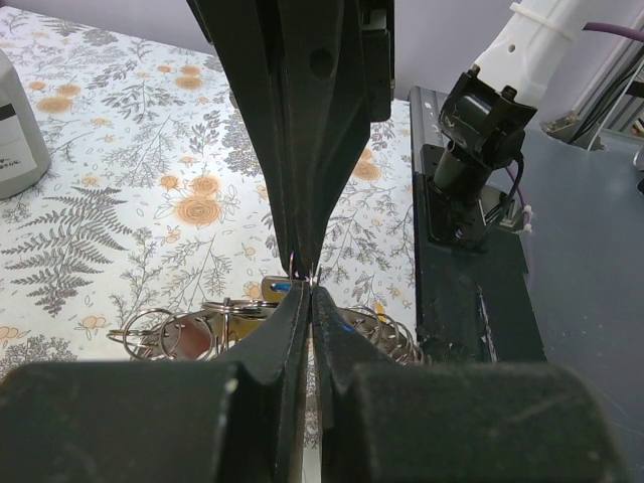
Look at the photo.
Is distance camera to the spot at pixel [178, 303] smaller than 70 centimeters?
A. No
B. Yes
B
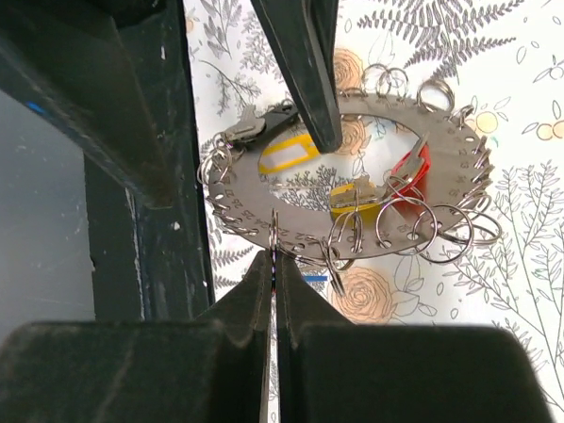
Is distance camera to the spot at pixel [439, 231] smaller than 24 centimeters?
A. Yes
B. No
A
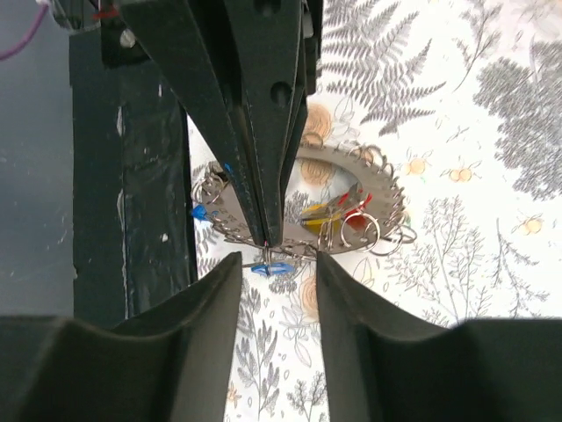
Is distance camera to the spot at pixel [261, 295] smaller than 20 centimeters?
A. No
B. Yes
A
